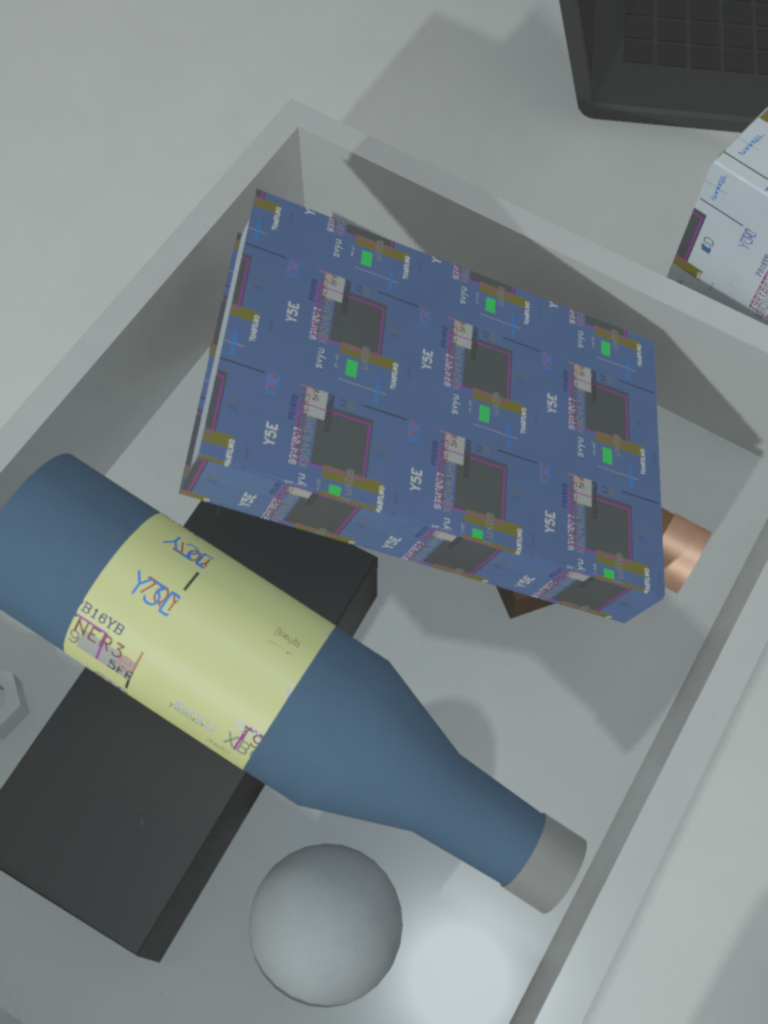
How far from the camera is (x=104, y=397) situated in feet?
1.568

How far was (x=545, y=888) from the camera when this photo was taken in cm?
37.5

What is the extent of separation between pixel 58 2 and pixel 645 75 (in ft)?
1.137

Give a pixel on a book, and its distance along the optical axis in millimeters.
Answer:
[430, 416], 407 millimeters

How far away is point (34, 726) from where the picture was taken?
1.522 feet

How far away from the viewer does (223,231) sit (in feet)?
1.637

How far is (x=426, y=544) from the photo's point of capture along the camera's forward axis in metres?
0.396

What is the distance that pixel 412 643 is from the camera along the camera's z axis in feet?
1.580

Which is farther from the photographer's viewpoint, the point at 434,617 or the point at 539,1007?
the point at 434,617

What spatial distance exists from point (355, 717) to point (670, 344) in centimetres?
23.7

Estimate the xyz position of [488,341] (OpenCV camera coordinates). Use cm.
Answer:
(4.2, -6.8, 43.7)

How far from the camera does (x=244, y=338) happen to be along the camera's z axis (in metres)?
0.389

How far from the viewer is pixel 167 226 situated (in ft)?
1.906

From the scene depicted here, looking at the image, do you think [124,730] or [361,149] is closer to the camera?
[124,730]

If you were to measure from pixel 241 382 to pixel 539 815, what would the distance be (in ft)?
0.604

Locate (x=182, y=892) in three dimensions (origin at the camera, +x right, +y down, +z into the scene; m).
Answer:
(-0.074, 0.140, 0.403)

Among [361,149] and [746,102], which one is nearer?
[361,149]

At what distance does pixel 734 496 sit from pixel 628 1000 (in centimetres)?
22.7
